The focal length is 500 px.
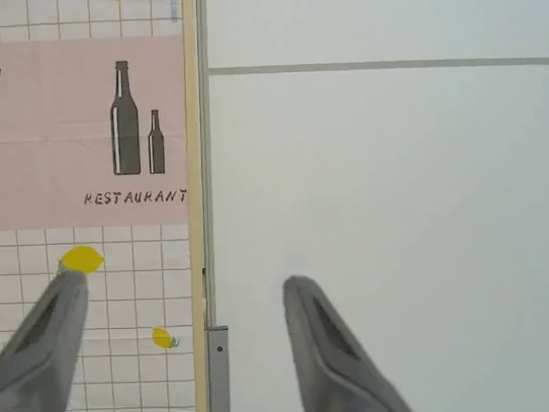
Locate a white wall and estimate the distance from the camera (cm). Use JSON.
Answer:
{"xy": [483, 235], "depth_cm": 114.7}

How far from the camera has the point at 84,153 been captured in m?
0.804

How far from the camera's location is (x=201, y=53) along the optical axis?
930mm

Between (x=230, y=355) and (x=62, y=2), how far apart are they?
2.487ft

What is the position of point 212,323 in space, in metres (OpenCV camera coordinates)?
(-0.128, 0.248, 1.039)

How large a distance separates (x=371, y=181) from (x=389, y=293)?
241mm

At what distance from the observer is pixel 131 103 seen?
2.672ft

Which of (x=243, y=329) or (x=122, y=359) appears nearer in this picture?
(x=122, y=359)

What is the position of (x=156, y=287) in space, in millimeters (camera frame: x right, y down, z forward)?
(-203, 142, 841)

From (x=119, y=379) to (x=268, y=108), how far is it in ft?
1.968

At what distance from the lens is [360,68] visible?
106.8 centimetres

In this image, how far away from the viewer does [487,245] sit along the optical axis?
45.31 inches

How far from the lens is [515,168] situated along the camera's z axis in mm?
1148

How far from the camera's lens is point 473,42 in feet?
3.637

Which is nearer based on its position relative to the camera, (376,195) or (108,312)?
(108,312)

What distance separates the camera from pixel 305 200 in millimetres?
1070

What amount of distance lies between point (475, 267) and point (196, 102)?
27.58 inches

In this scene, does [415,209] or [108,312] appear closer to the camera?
[108,312]
